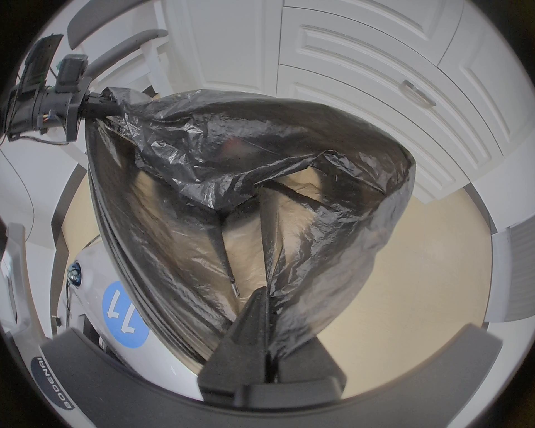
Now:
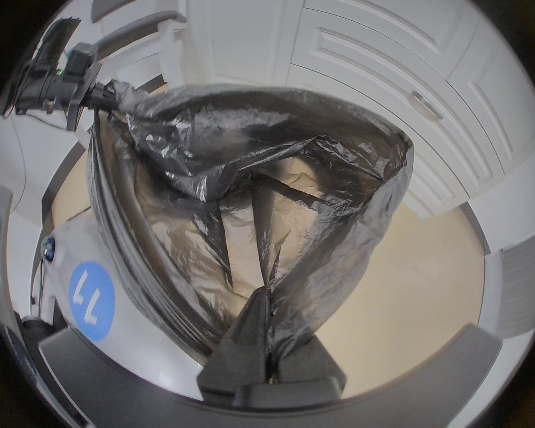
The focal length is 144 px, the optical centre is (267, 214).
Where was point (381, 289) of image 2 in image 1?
[387, 276]
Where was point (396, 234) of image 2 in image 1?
[398, 221]
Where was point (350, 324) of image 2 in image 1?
[358, 311]
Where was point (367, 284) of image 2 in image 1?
[373, 273]
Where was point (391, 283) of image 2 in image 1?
[396, 270]
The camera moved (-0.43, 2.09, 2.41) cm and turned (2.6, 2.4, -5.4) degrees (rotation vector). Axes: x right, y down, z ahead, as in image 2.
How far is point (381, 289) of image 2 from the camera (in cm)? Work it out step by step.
In image 1: (387, 276)
Lens distortion: too large to triangulate
Depth ≈ 35.7 cm
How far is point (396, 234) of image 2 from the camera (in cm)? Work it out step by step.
In image 1: (398, 221)
Lens distortion: too large to triangulate
Depth ≈ 43.5 cm
